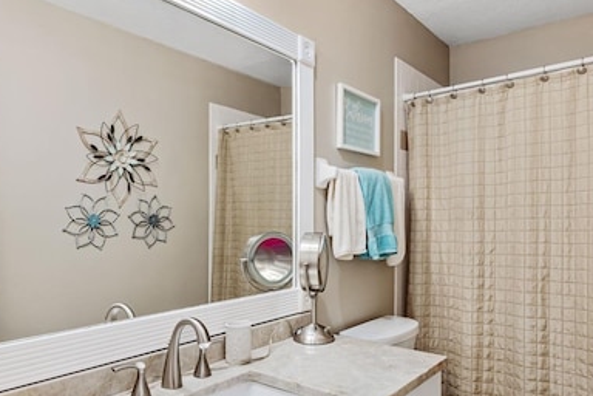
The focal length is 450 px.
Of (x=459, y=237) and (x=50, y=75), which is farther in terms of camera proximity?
(x=459, y=237)

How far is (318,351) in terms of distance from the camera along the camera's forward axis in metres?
1.38

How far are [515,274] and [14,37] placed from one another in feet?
6.69

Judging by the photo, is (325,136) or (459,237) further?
(459,237)

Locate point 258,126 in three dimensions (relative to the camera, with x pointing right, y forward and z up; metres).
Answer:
(-0.13, 1.52, 0.24)

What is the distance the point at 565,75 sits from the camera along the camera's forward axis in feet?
6.45

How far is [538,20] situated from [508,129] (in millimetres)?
858

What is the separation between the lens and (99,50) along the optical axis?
3.57 feet

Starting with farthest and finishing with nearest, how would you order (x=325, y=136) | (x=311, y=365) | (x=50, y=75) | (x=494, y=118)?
(x=494, y=118) → (x=325, y=136) → (x=311, y=365) → (x=50, y=75)

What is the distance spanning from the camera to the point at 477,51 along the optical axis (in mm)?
2818

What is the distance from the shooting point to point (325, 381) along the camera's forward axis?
1.12m

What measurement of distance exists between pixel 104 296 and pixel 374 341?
1.10m

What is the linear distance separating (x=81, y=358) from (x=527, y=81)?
6.81 ft

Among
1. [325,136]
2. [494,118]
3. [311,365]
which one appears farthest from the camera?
[494,118]

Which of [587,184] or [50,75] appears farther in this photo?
[587,184]

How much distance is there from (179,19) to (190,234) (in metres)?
0.60

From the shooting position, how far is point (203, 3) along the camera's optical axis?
1316 millimetres

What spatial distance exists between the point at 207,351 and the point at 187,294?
0.55 ft

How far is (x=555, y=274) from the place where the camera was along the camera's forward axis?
193 cm

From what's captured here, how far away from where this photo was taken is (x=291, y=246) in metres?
1.63

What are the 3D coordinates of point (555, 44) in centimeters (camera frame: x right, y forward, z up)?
(145, 254, 86)

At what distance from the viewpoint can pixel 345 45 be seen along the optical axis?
1.93 m

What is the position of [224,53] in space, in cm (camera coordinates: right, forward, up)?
(-22, 142, 45)
